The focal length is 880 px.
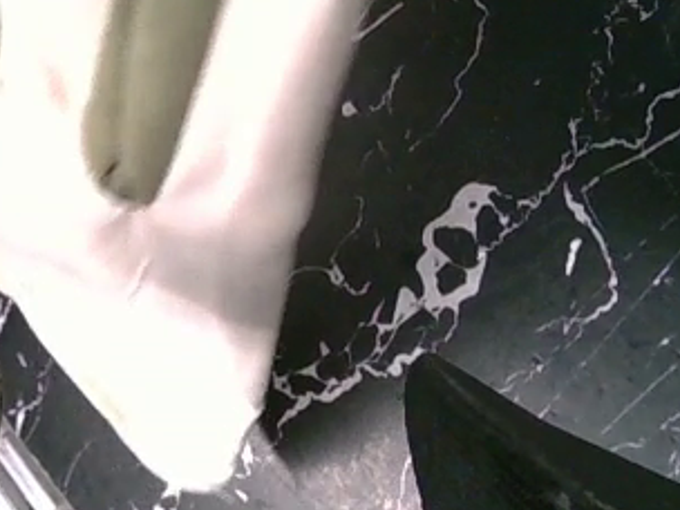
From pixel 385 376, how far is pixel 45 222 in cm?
15.7

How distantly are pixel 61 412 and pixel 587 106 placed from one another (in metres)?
0.235

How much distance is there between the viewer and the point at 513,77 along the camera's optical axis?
28.4cm

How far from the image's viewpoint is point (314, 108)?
0.441 feet

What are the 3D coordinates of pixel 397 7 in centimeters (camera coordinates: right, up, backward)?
(1.9, 8.4, -30.4)

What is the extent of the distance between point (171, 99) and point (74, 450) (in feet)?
0.829

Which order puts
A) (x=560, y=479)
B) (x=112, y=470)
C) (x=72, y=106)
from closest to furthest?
(x=560, y=479) < (x=72, y=106) < (x=112, y=470)

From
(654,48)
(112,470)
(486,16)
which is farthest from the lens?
(112,470)

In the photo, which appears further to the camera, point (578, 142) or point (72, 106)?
point (578, 142)

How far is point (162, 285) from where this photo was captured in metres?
0.167

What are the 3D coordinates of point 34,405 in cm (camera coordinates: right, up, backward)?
(-13.1, -6.5, -36.4)

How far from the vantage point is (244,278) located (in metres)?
0.161

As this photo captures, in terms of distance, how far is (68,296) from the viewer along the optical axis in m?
0.181

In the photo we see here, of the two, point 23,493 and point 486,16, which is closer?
point 486,16

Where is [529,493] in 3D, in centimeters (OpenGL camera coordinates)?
(2.0, -2.6, -9.9)

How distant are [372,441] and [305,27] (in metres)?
0.194

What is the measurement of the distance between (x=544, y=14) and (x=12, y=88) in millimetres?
186

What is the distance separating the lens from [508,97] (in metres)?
0.284

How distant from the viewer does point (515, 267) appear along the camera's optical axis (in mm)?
278

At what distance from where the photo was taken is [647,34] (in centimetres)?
26.7

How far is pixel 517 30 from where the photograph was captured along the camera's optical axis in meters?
0.285

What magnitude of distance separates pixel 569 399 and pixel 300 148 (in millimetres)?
159

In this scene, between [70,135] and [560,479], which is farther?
[70,135]
